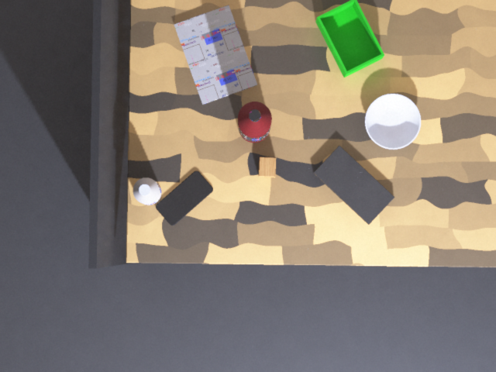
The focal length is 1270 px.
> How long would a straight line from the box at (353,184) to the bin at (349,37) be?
Approx. 0.41 m.
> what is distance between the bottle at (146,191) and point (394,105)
Approx. 0.72 m.
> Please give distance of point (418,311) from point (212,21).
Approx. 1.22 m.
